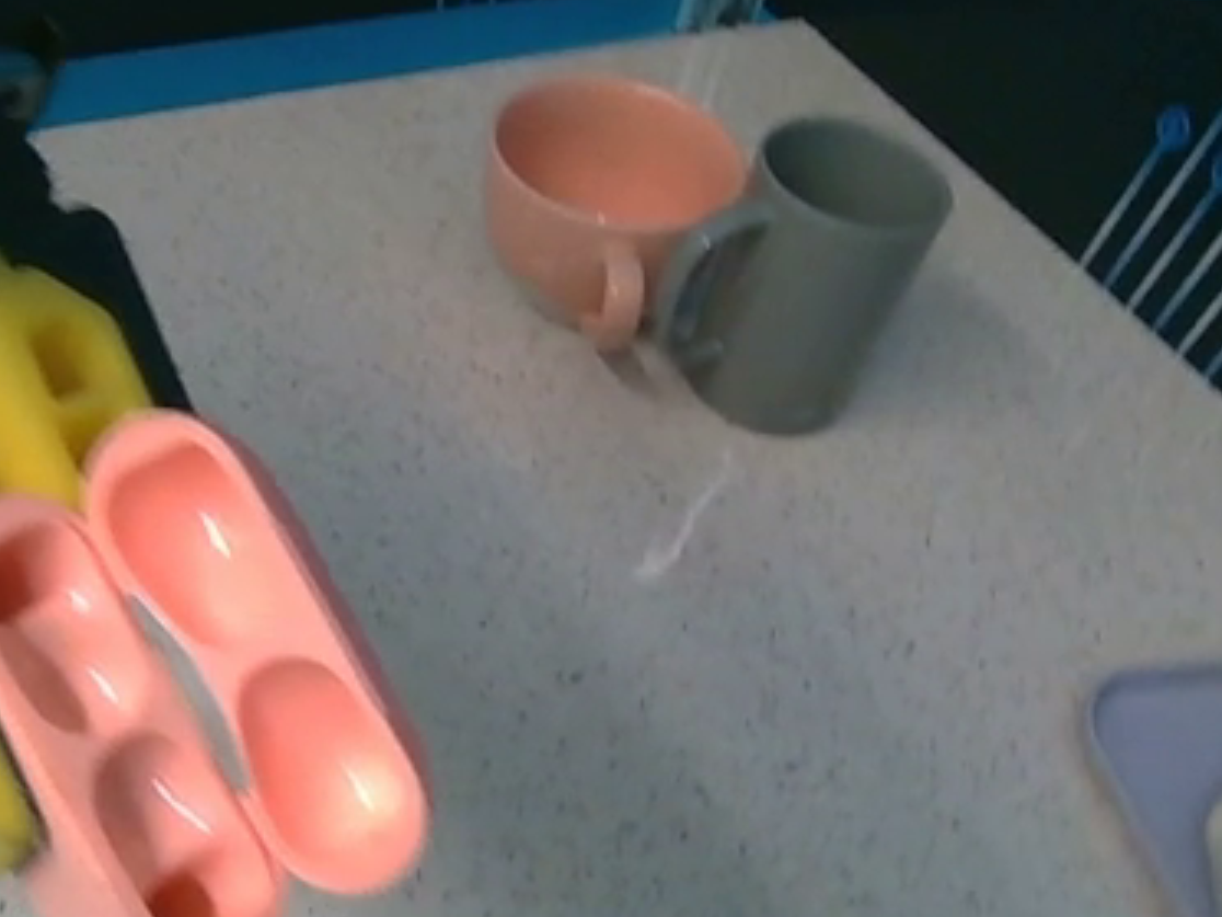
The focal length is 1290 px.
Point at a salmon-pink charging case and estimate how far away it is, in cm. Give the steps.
Location: (159, 872)
Endpoints: (25, 776), (338, 609)
Apparent size = sqrt((338 - 25)^2 + (776 - 609)^2) = 355 px
Physical size ≈ 3.9 cm
Distance = focal length * physical size / apparent size = 1290 * 3.9 / 355 = 14.2 cm
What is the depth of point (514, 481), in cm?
54.3
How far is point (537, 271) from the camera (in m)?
0.571
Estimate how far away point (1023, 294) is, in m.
0.679
